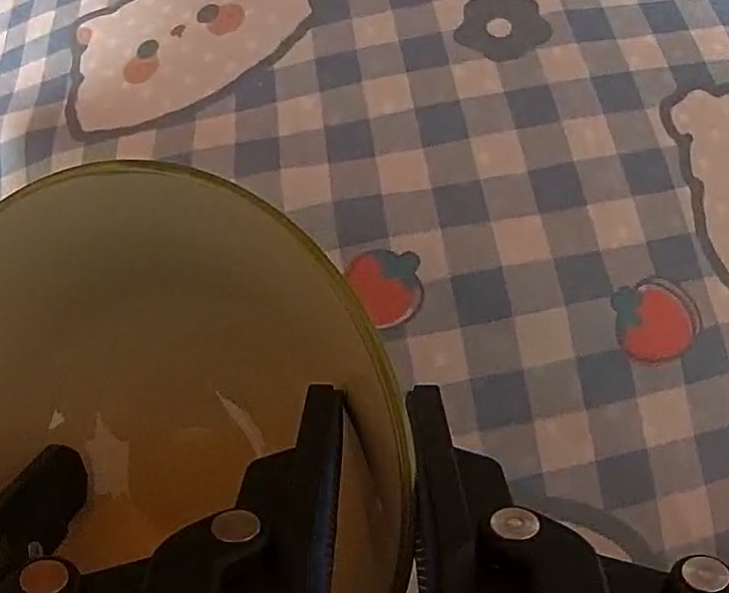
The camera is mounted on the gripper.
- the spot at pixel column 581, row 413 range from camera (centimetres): 15.7
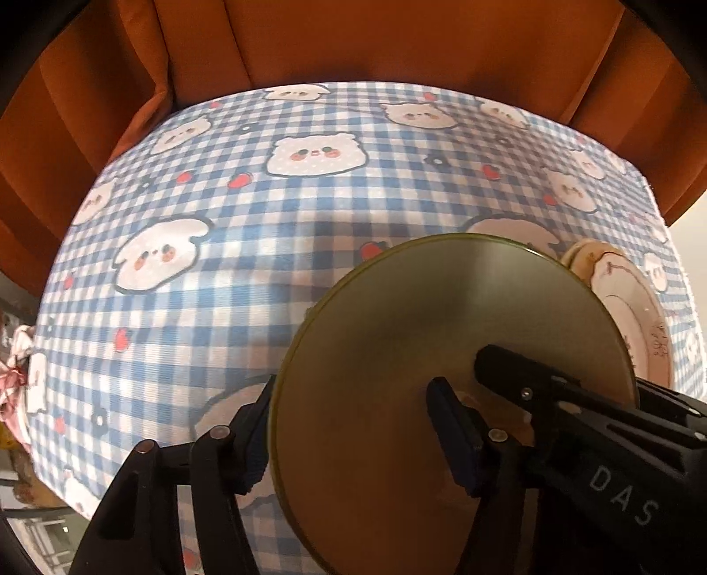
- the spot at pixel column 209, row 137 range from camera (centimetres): 26.1
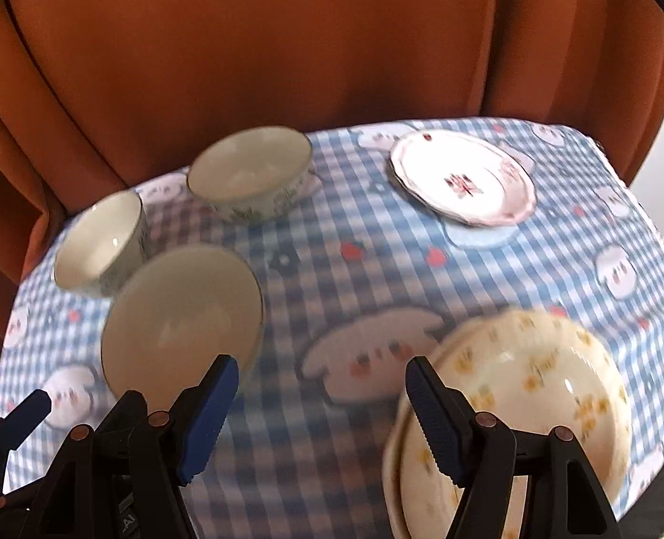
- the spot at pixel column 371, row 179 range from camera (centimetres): 33.5
